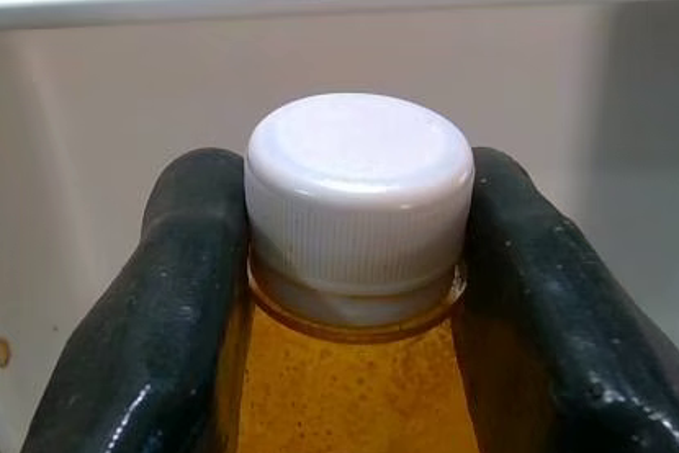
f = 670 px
<question>How far should the jaws open to grab the white cap, in mm? A rough figure will do. Answer in JSON.</question>
<answer>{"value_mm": 26}</answer>
<question>Tell me the distance from the viewpoint to the white cap. (Unit: mm) A rough figure will do. Answer in JSON.</question>
<answer>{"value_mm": 74}</answer>
